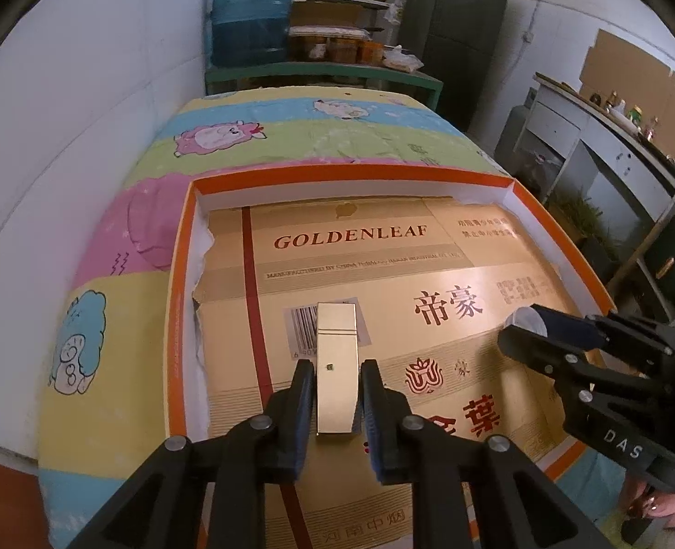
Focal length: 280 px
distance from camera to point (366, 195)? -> about 8.6 in
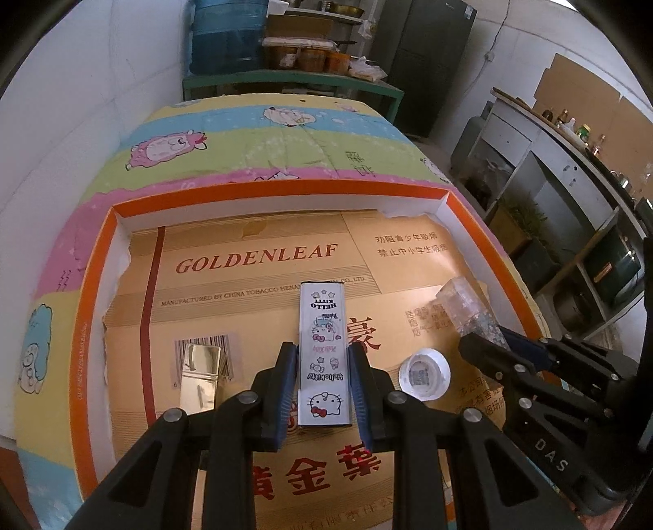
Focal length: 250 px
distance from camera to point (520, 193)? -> about 37.2 in
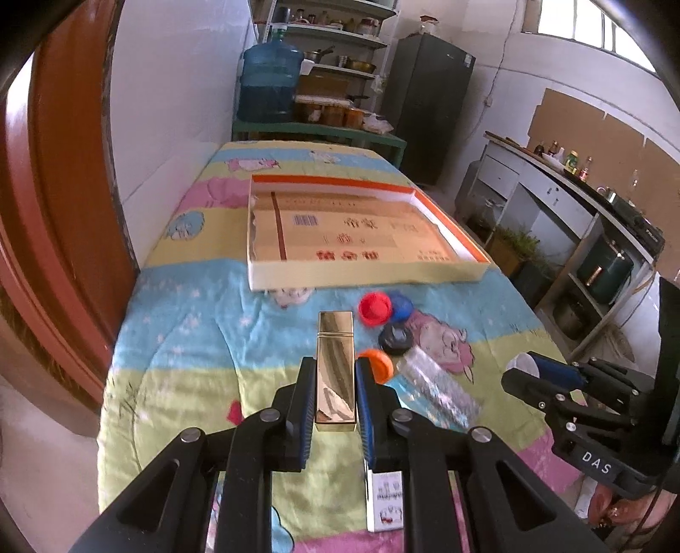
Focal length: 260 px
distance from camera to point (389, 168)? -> about 25.6 in
